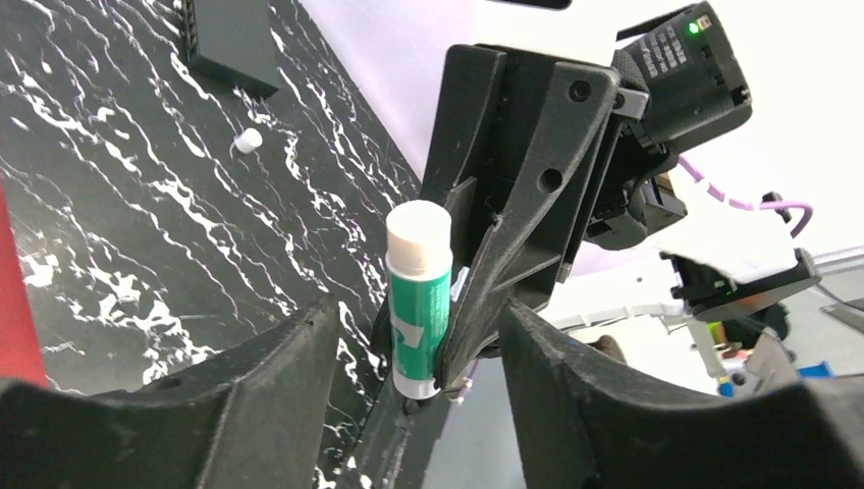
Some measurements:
camera depth of the glue stick at <418, 295> ... 13 cm
the small white cap at <247, 141> left-right relation to gripper ... left
the small white cap at <247, 141> forward offset from the fingertips along the gripper's pointing direction ... 31 cm
